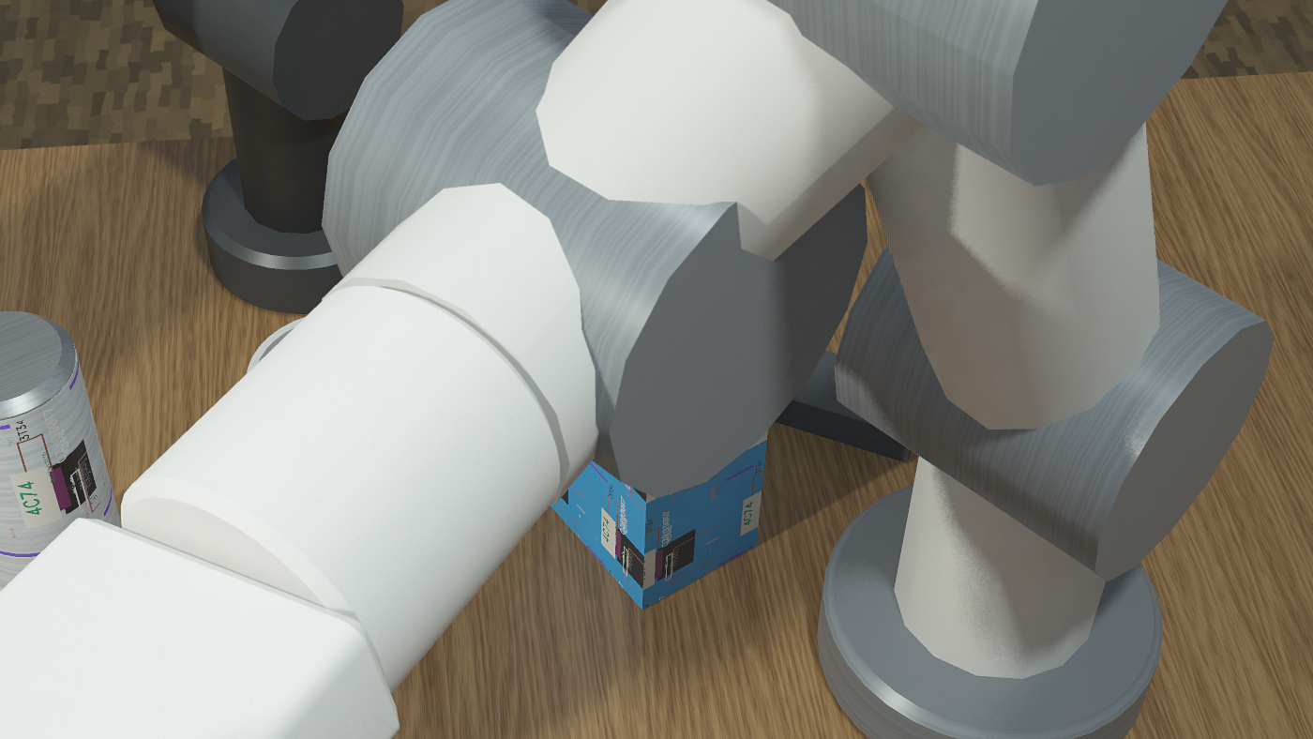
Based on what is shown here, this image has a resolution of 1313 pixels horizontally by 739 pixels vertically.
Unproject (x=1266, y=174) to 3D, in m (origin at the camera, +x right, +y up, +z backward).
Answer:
(0.304, 0.097, -0.970)

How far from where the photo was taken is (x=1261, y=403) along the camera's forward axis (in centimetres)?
85.9

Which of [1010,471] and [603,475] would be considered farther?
[603,475]

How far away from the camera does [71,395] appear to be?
0.675m

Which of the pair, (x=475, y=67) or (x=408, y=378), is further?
(x=475, y=67)

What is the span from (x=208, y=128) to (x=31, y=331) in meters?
1.704

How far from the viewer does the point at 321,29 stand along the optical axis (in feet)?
2.567

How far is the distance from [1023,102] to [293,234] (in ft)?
1.759

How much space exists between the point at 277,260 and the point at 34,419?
0.685 ft

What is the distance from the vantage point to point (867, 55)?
405mm

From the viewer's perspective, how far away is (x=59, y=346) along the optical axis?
676 mm

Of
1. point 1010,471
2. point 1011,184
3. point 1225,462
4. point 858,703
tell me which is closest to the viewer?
point 1011,184

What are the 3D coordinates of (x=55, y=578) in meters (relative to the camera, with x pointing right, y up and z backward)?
(-0.130, -0.045, -0.421)

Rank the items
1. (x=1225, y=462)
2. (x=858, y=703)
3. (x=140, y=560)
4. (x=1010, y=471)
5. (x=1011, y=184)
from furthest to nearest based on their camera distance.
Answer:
(x=1225, y=462) → (x=858, y=703) → (x=1010, y=471) → (x=1011, y=184) → (x=140, y=560)

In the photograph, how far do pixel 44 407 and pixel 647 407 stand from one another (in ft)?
0.927

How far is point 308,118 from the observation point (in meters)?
0.804

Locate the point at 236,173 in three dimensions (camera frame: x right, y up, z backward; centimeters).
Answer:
(-19.3, 9.0, -89.5)

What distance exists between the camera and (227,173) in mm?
895

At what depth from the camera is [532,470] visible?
447 millimetres

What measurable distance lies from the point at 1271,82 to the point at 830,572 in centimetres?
44.3

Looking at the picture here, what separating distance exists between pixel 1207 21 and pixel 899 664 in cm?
33.4

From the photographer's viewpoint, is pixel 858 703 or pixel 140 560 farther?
pixel 858 703

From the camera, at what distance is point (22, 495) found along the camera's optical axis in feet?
2.246
